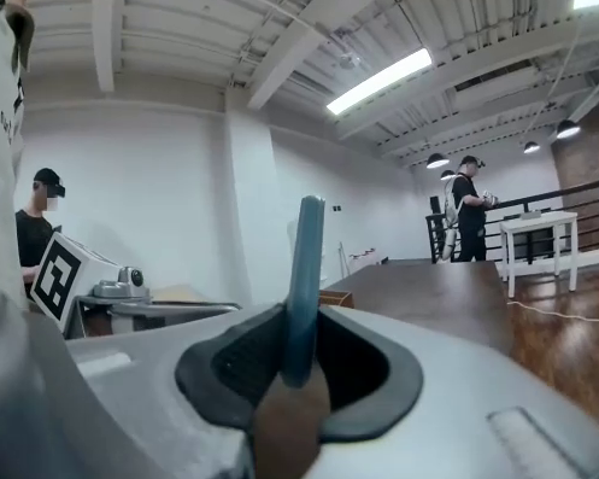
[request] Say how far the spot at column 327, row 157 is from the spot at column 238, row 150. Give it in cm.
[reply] About 172.1 centimetres apart.
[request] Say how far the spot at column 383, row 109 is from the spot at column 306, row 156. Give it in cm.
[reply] About 147.0 centimetres apart.
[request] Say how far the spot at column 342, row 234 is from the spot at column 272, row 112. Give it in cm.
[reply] About 221.4 centimetres apart.
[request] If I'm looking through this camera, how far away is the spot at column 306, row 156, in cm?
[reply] Approximately 264.3 centimetres.
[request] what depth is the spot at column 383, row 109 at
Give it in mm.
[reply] Maybe 2270 millimetres.
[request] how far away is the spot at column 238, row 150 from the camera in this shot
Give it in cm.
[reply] 173.4 centimetres.
